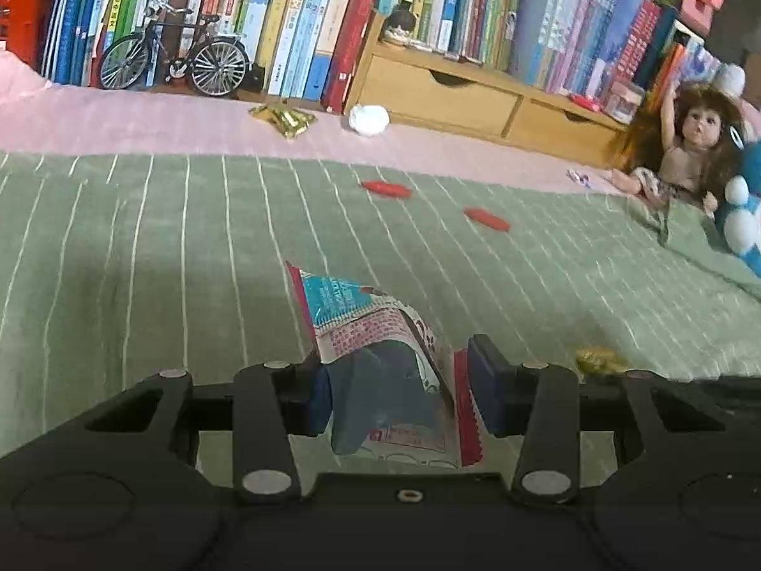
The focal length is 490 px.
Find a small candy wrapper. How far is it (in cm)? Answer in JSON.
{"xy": [290, 121], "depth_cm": 44.9}
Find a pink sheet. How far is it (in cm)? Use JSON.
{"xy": [20, 113], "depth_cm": 31.5}
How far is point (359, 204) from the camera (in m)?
0.383
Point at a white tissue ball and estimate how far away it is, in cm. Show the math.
Pixel: (368, 121)
Edges: (348, 120), (389, 120)
Apparent size = 389 − 348 = 41 px
Real size ≈ 4.4 cm
Depth = focal length × real size / apparent size = 490 × 4.4 / 41 = 52.6 cm
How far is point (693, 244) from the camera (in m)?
0.569
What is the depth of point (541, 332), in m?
0.325
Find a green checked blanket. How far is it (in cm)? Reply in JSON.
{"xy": [55, 283], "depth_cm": 20.3}
